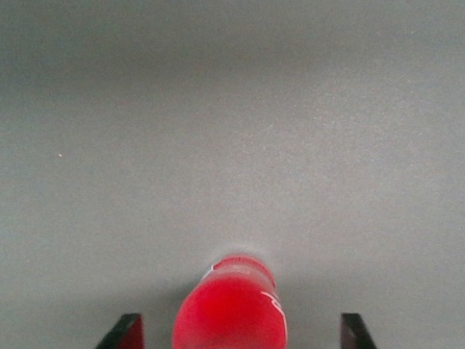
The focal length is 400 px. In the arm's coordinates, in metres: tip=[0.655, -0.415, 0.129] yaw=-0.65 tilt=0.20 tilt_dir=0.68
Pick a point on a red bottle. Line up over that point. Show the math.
Red bottle: at (228, 338)
Spot straight below the gripper: (236, 325)
Offset right in the picture ~ -0.002 m
Offset up in the picture ~ 0.001 m
Picture right, in the arm's axes = (cos(yaw), sin(yaw)) = (cos(-0.65), sin(-0.65)) = (0.796, -0.605)
Picture up, in the arm's axes = (-sin(yaw), cos(yaw)) = (0.605, 0.796)
Move = offset right * picture right + offset up * picture up = -0.002 * (0.796, -0.605) + 0.001 * (0.605, 0.796) = (-0.001, 0.002) m
Target = tip + move = (0.655, -0.415) + (-0.001, 0.002) = (0.654, -0.413) m
Distance to move = sqrt((-0.001)**2 + 0.002**2) = 0.002 m
Lined up before moving (within 0.02 m)? 0.002 < 0.02, so yes
